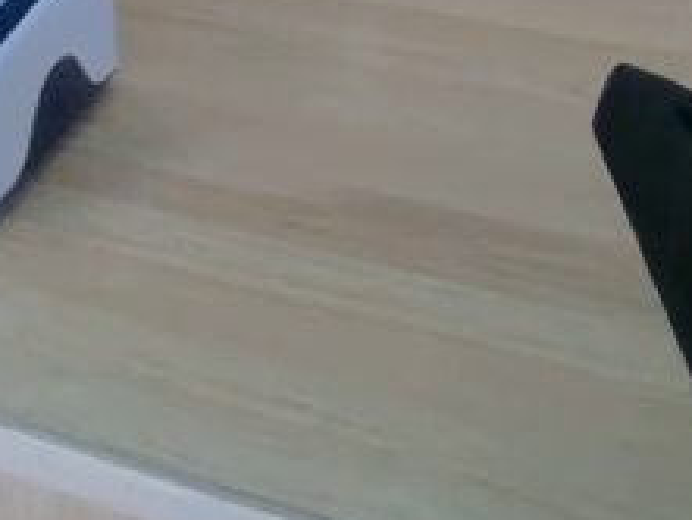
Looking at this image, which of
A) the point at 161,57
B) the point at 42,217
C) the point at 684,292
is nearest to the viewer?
the point at 684,292

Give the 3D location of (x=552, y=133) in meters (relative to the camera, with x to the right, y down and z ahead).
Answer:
(0.077, -0.050, 0.418)

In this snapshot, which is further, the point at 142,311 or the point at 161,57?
the point at 161,57

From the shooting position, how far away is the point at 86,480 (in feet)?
0.918

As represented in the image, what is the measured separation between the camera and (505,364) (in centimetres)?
32.2

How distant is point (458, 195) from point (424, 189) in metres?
0.012

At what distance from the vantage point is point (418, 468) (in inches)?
11.42

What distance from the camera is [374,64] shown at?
1.459 feet

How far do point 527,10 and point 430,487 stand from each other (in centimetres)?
28.1

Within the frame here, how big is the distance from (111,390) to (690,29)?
332 mm

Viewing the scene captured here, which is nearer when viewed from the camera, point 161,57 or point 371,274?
point 371,274

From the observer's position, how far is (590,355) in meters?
0.331

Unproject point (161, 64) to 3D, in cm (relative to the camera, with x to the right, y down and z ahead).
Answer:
(-7.8, -8.2, 42.7)

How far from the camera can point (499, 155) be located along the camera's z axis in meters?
0.403

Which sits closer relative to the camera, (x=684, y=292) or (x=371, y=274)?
(x=684, y=292)

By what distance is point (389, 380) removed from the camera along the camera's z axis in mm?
311

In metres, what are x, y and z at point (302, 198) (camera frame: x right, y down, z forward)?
(-0.016, -0.021, 0.368)

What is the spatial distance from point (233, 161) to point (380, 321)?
90 millimetres

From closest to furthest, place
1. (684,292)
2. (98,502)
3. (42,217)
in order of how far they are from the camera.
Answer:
(684,292)
(98,502)
(42,217)

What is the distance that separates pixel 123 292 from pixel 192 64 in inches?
5.64

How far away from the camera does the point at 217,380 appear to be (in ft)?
0.987

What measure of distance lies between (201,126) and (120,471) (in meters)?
0.161

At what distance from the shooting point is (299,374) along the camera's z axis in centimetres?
30.8
